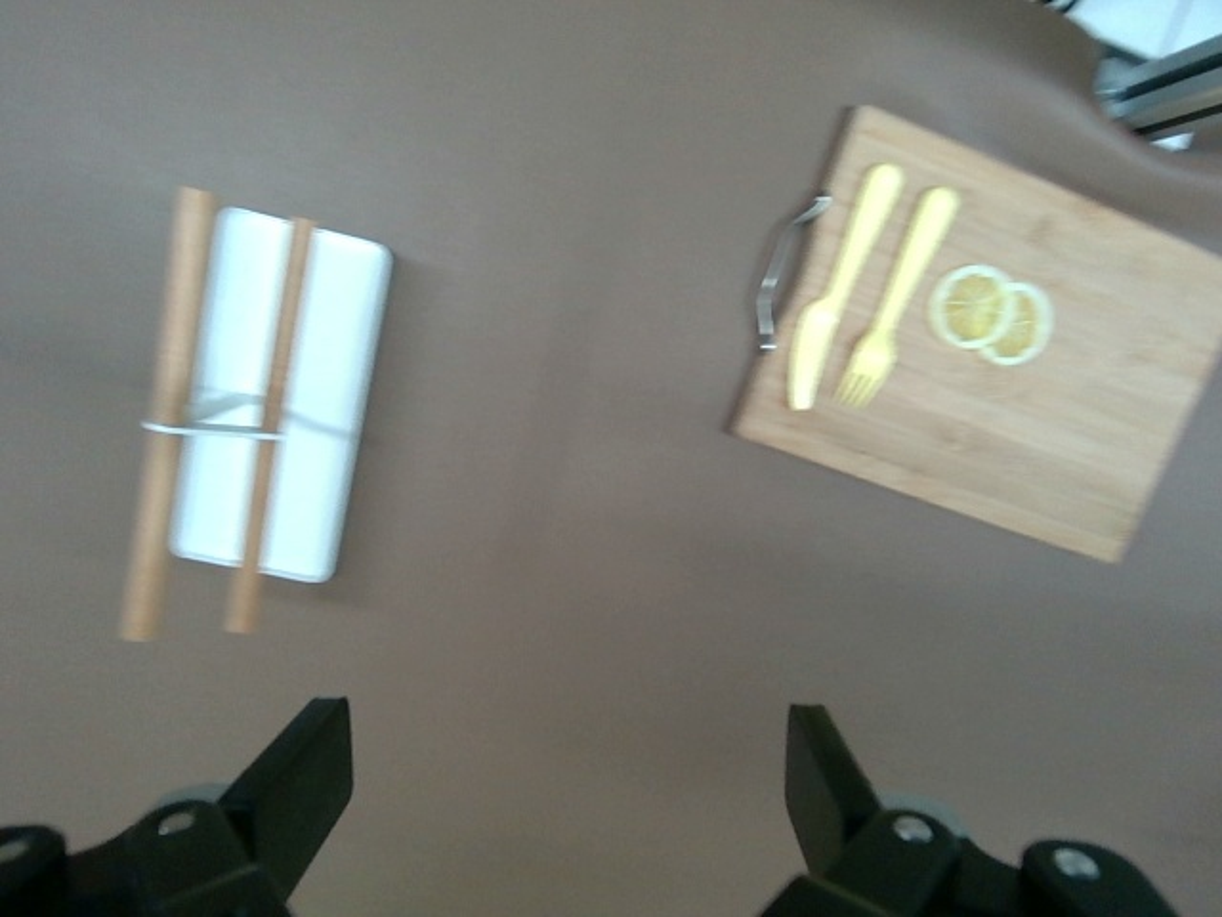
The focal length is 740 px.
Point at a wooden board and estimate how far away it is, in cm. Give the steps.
Position in the image: (1051, 447)
Opposite edges: (932, 501), (1053, 184)
Apparent size = sqrt((1053 - 932)**2 + (501 - 184)**2) = 339 px
Real size ~ 24.3 cm
Depth = focal length * real size / apparent size = 740 * 24.3 / 339 = 53.0 cm
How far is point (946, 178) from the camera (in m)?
0.52
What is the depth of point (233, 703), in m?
0.54
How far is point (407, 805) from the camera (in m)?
0.57
